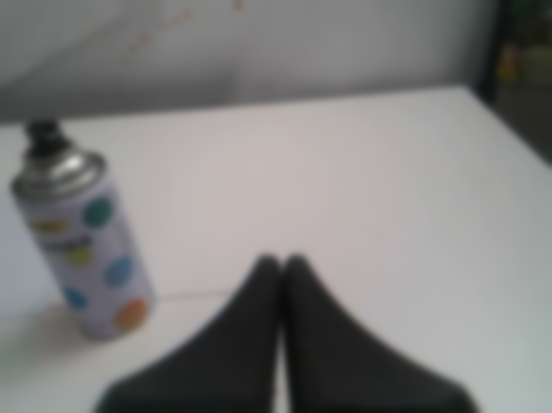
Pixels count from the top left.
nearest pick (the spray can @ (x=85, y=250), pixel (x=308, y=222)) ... The spray can @ (x=85, y=250)
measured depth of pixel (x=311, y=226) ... 16.8 inches
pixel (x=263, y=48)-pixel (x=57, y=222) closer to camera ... Pixel (x=57, y=222)
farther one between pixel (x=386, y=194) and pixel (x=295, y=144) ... Pixel (x=295, y=144)
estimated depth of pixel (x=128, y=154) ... 23.3 inches
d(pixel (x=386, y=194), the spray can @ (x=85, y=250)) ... 12.1 inches
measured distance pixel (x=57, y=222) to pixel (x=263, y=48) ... 21.6 inches
